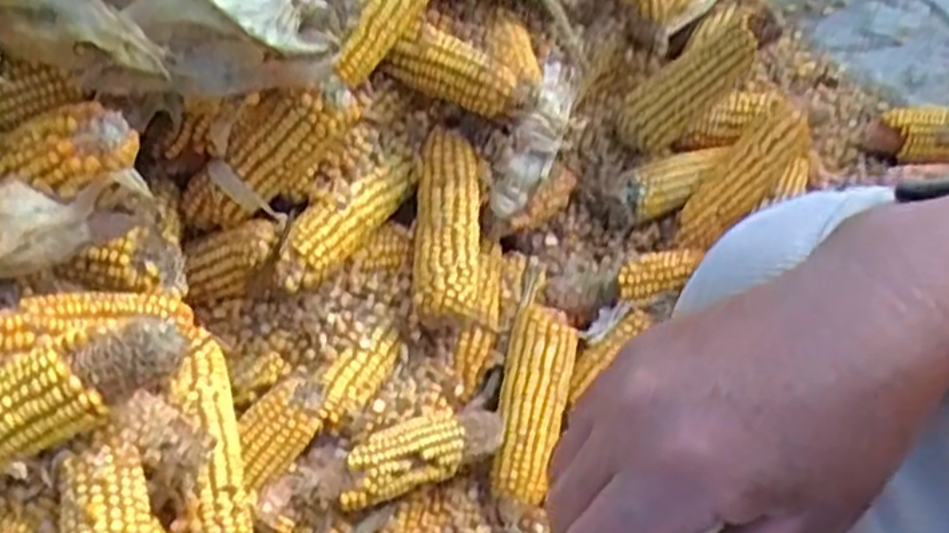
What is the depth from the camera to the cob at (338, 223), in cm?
71.0
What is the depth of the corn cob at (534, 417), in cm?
72.4
